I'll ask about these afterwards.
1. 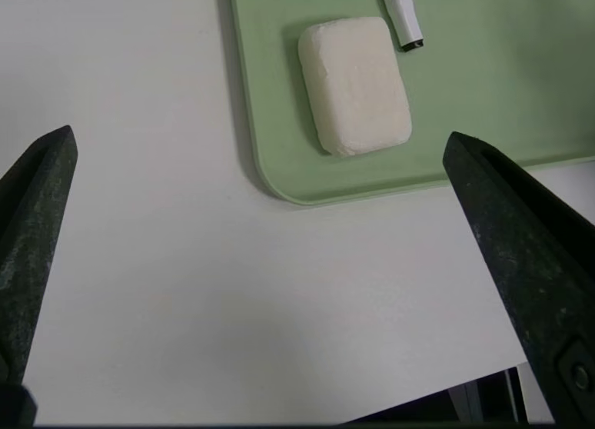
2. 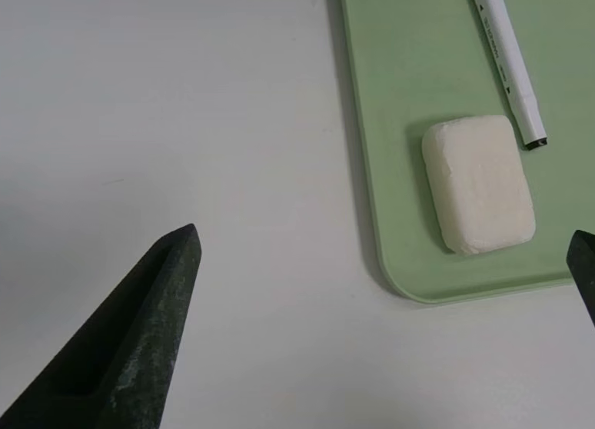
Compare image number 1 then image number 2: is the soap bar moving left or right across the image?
right
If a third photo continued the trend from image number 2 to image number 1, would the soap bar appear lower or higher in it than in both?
higher
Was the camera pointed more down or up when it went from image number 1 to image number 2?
up
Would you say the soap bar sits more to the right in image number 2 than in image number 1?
yes
